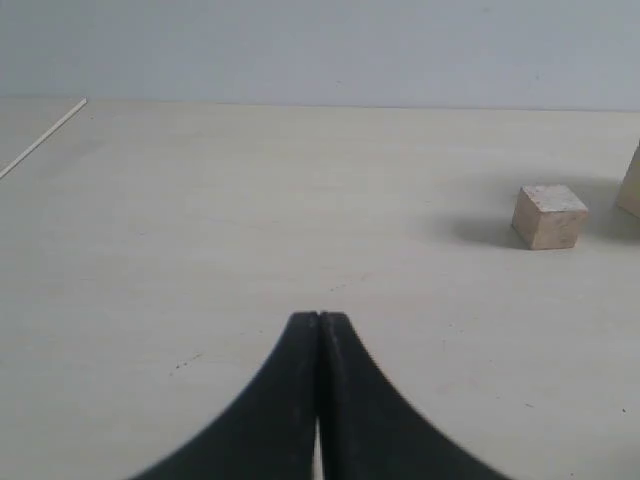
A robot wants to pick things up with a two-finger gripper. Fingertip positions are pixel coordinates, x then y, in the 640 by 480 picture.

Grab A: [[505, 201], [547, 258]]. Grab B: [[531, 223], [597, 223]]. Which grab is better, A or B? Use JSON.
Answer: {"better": "A", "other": "finger_hits_object"}

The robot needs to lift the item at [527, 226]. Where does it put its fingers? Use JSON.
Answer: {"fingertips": [[515, 231], [583, 231]]}

